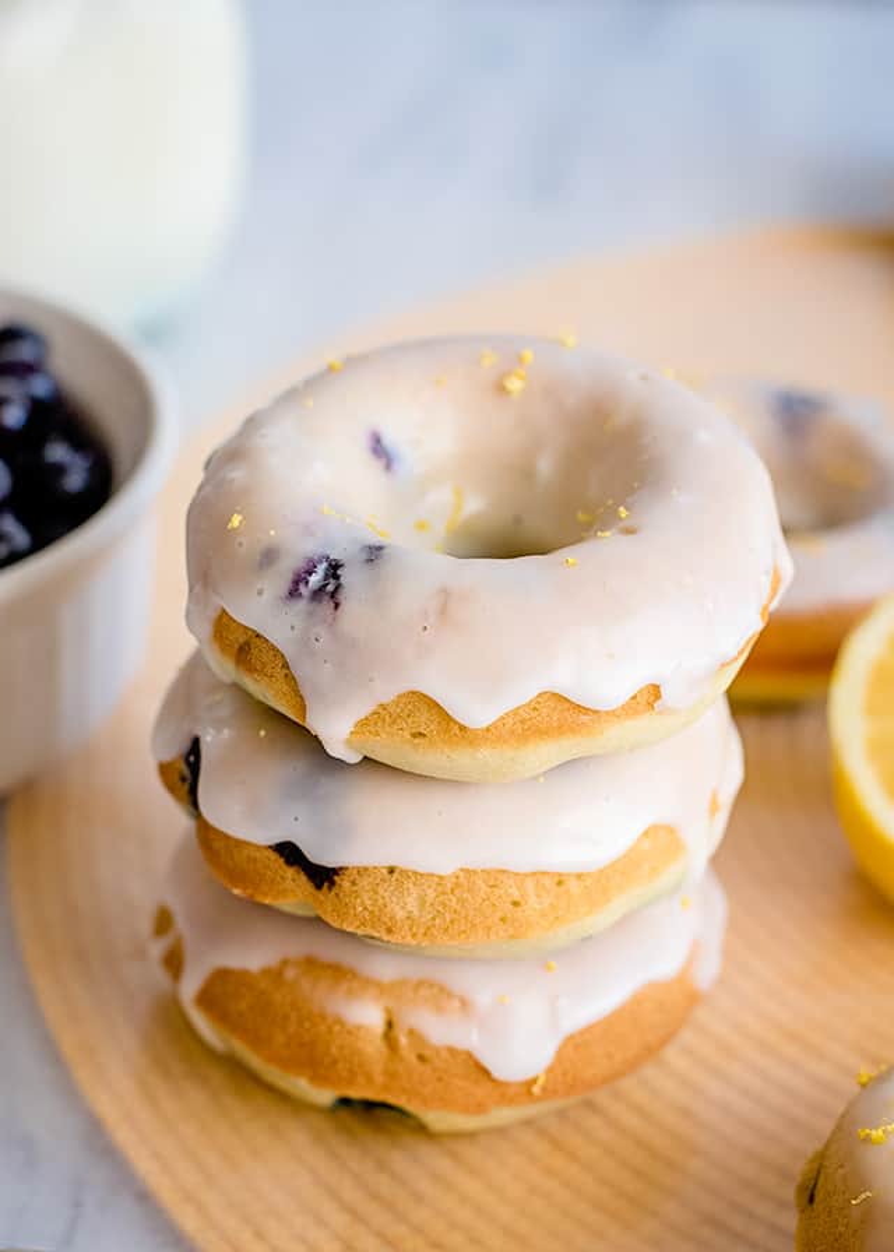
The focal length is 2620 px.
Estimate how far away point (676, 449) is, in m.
0.350
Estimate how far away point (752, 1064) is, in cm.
38.3
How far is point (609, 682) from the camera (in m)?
0.326
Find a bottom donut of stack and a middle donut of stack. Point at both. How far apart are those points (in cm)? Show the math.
Bottom donut of stack: pixel (432, 1005), depth ≈ 35.6 cm
Middle donut of stack: pixel (443, 826), depth ≈ 34.1 cm
Difference in the image plane ≈ 2.6 cm
Depth difference = 35.6 − 34.1 = 1.5 cm
Straight-line distance = √(difference in the image plane² + depth difference²) = √(2.6² + 1.5²) = 3.0 cm
